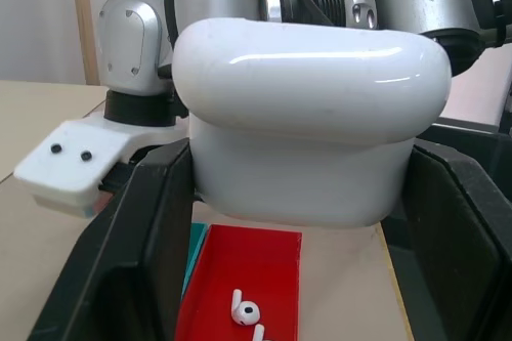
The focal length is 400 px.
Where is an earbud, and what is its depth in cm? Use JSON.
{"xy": [246, 313], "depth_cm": 25.8}
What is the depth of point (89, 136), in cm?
22.4
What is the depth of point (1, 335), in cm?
25.0
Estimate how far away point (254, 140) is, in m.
0.086
